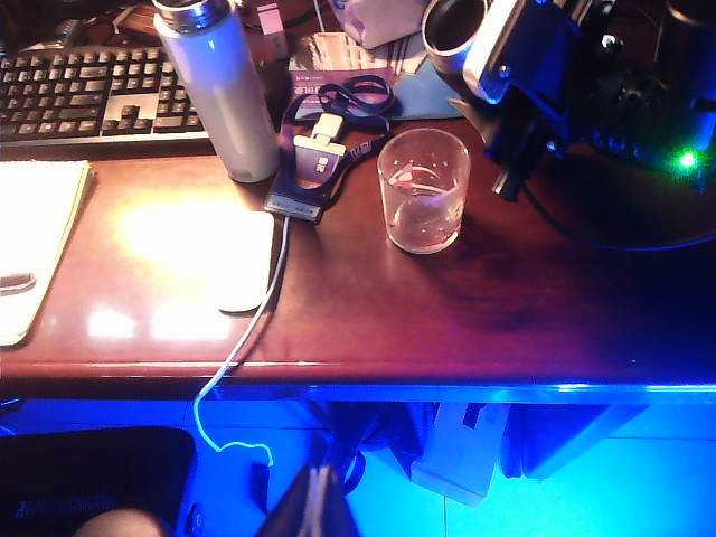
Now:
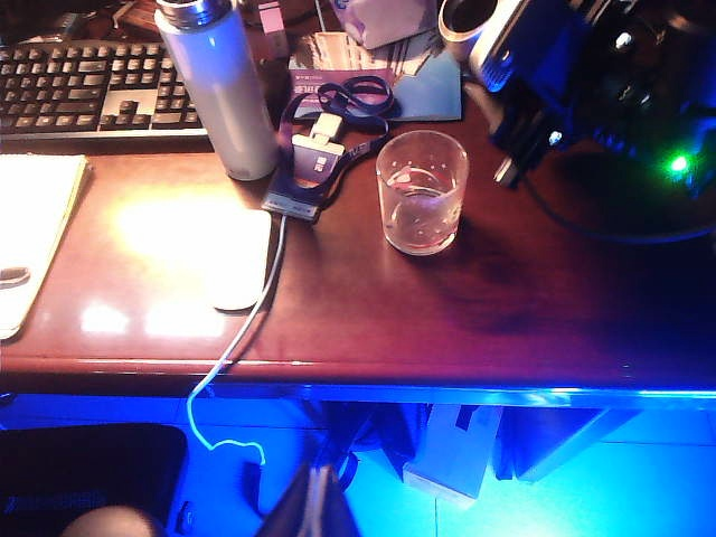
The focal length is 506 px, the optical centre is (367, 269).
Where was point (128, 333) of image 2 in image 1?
[134, 337]
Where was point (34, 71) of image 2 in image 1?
[35, 78]
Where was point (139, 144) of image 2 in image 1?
[141, 149]
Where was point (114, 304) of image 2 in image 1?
[120, 308]
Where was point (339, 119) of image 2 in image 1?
[340, 119]
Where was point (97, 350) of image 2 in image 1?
[104, 354]
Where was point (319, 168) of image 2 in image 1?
[321, 168]
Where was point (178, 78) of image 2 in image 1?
[179, 82]
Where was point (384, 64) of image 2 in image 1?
[384, 63]
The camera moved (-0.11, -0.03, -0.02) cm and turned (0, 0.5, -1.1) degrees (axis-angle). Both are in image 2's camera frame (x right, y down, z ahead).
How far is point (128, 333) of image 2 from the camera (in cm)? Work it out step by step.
In image 1: (134, 337)
Lens distortion: small
Without the rotation = (134, 337) rotated by (0, -0.5, 1.1) degrees = (127, 333)
Disparity in x = 127 - 128 = -1 px, too small to triangulate
Estimated depth: about 47.2 cm
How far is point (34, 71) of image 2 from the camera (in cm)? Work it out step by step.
In image 1: (35, 78)
Lens distortion: small
Without the rotation = (35, 78) rotated by (0, -0.5, 1.1) degrees = (32, 70)
Disparity in x = 32 - 34 = -2 px, too small to triangulate
Estimated depth: about 61.7 cm
